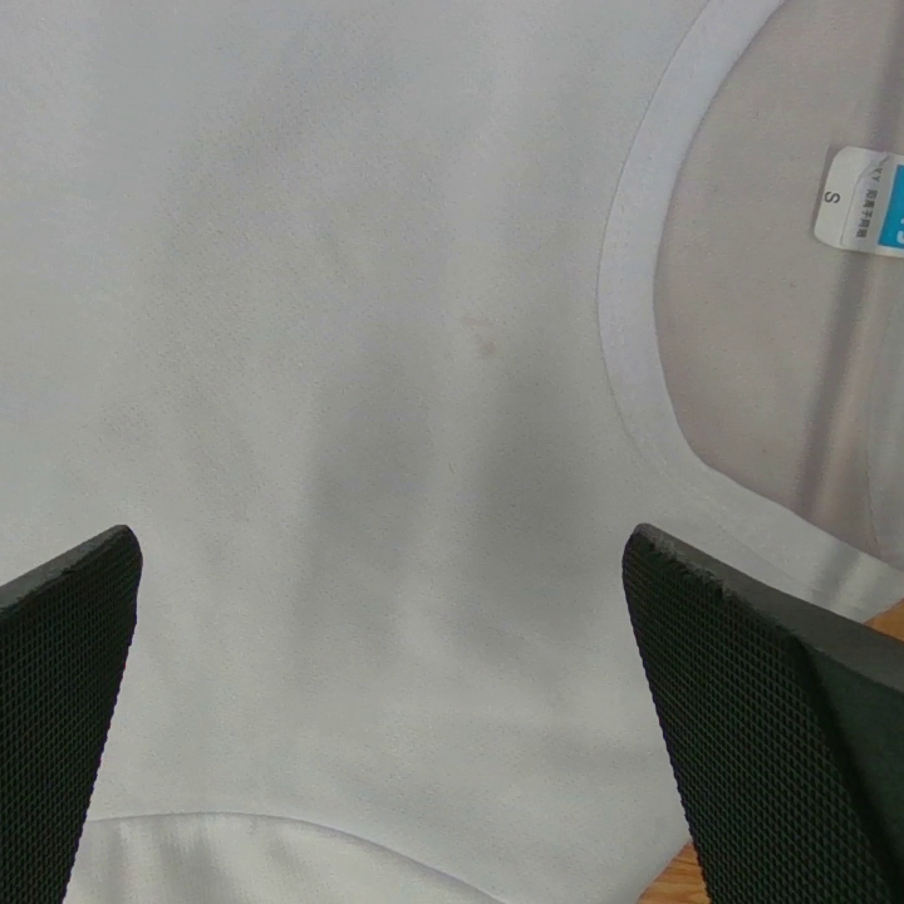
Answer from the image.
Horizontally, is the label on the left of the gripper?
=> No.
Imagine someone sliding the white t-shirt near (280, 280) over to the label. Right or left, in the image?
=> Right.
